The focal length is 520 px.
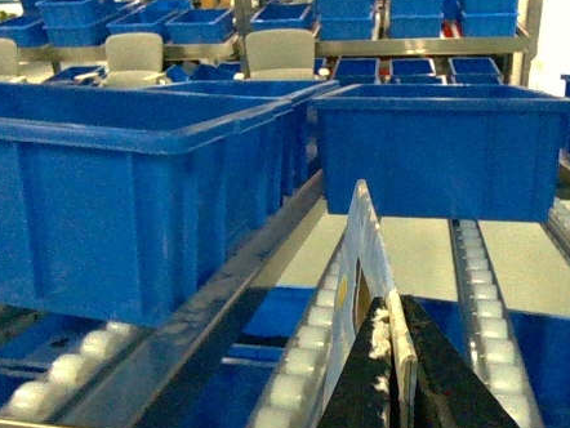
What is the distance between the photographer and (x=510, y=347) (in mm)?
403

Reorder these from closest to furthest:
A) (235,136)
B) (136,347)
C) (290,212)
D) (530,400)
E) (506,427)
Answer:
(506,427) → (530,400) → (136,347) → (235,136) → (290,212)

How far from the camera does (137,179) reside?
1.378ft

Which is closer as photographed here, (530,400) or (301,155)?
(530,400)

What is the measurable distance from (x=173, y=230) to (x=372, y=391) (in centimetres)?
38.0

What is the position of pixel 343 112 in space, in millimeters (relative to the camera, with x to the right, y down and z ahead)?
(81, -140, 711)

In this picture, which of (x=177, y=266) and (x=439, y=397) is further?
(x=177, y=266)

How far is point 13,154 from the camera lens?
43.5 centimetres

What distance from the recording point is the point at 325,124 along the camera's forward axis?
72.5cm

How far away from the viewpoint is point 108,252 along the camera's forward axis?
17.79 inches

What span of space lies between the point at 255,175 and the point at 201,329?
0.815ft

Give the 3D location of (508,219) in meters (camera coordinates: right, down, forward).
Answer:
(0.316, 0.009, 0.705)

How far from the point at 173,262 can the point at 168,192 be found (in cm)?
6.3

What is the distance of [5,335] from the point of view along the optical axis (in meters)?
0.531

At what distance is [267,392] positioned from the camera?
378 millimetres

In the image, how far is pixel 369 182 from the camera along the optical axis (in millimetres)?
732

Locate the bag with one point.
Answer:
(357, 304)

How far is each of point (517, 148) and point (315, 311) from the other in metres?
0.390
